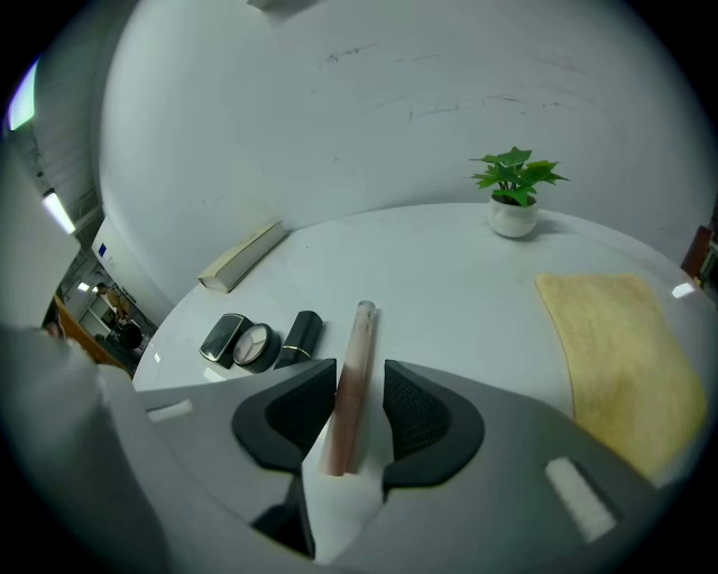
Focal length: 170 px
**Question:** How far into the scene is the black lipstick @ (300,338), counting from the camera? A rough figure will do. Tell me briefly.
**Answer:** Close to 5 inches.

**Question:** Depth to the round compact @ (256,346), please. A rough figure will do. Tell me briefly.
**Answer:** It's about 6 inches away.

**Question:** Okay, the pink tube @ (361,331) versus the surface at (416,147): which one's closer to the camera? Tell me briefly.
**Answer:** The pink tube @ (361,331) is closest.

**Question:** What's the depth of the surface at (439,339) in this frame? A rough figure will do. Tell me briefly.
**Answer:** Looks like 4 inches.

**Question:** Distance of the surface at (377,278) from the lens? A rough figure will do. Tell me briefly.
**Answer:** Estimated at 7 inches.

